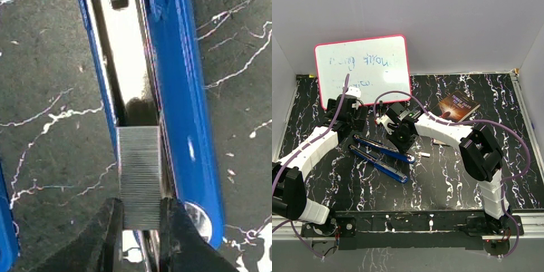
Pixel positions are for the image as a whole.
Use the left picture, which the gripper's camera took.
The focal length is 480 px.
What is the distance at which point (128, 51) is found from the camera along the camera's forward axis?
137 mm

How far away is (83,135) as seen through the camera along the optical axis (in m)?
0.185

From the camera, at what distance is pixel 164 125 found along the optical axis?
0.488 feet

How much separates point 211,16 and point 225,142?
4.6cm

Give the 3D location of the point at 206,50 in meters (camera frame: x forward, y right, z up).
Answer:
(0.161, 0.024, 0.028)

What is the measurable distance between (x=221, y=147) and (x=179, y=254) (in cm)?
8.8

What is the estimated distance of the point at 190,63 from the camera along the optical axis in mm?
147

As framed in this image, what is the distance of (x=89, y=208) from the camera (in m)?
0.201

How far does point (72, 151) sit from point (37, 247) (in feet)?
0.180

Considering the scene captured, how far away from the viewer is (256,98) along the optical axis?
0.545ft

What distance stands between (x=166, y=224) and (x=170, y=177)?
0.163ft

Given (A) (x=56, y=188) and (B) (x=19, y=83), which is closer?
(B) (x=19, y=83)

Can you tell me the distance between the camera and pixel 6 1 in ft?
0.541

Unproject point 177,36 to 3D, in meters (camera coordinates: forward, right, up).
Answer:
(0.141, 0.012, 0.029)

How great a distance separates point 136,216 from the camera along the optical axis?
145mm

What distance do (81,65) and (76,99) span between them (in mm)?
14

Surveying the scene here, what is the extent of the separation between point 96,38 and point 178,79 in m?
0.028

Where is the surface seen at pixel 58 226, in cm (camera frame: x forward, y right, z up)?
(20.9, -3.3, -3.9)

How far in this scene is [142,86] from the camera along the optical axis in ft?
0.464
